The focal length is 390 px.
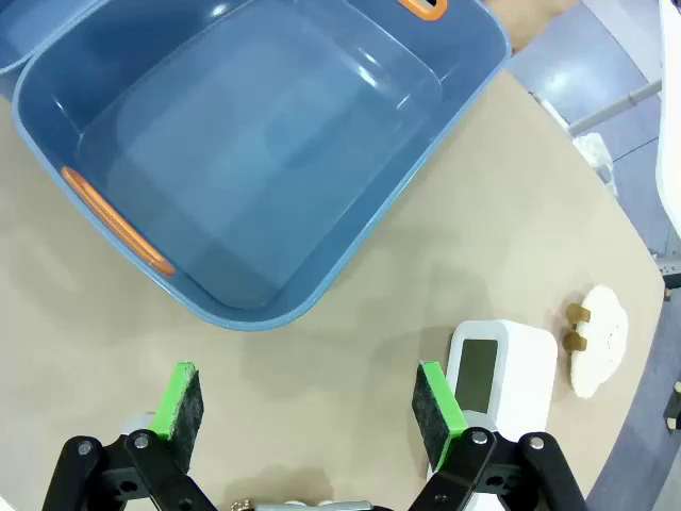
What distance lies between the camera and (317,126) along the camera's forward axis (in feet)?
0.88

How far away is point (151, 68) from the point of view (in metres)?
0.24

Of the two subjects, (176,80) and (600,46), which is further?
(600,46)

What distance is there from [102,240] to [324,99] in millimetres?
189

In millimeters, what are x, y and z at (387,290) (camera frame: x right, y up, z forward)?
(33, -19, 273)

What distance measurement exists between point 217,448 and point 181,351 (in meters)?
0.07

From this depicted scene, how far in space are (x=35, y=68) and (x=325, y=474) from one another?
31.2cm

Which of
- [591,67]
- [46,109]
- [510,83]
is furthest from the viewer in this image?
[591,67]

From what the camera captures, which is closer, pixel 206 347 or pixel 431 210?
pixel 206 347

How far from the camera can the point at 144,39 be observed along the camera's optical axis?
207 millimetres

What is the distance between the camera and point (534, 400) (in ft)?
0.70

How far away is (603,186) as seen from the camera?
36.0cm

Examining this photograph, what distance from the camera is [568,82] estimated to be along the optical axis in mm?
1379

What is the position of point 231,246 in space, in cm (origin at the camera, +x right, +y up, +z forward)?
(-7.1, 1.1, 24.2)

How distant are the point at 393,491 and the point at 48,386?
0.854ft

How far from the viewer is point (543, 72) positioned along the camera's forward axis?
1.33 metres

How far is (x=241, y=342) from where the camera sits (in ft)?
0.79

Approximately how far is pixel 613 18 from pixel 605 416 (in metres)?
2.47

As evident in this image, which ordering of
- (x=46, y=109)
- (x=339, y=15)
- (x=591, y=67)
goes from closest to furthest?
(x=46, y=109) < (x=339, y=15) < (x=591, y=67)

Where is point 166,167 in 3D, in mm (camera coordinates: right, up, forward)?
(-118, 64, 236)

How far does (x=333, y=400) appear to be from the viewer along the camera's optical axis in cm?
25.2

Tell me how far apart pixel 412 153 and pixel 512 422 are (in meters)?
0.18

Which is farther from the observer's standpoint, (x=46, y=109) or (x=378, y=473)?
(x=378, y=473)
